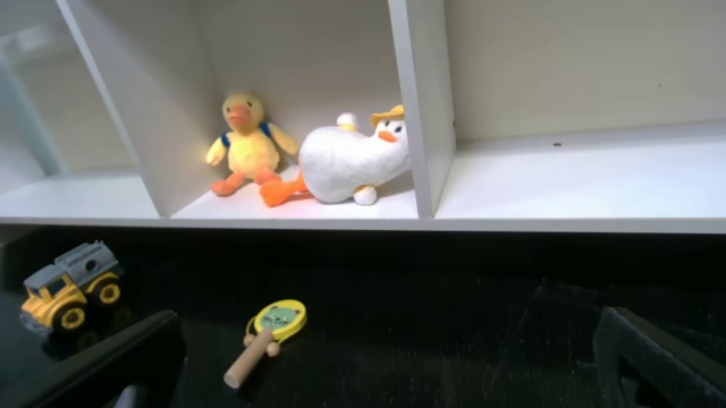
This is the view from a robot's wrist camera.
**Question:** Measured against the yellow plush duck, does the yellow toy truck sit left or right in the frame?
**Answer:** Left.

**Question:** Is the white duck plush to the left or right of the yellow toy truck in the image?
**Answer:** Right.

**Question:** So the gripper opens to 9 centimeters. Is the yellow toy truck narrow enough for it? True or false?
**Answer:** True.

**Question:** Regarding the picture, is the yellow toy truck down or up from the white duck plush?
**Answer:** Down.

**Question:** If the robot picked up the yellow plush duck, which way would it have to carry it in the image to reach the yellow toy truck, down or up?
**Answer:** Down.

